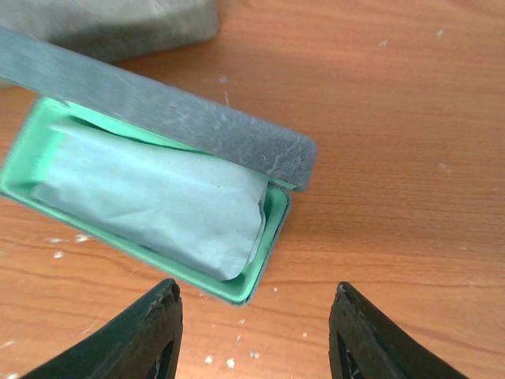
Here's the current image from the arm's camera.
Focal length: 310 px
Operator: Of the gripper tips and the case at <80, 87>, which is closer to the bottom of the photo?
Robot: The gripper tips.
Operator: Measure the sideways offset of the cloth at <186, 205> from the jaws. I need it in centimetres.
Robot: 4.0 centimetres to the left.
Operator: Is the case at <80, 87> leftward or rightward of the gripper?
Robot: Left.
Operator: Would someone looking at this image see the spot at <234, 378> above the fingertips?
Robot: No.
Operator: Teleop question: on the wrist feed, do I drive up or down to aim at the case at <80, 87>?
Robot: Up.
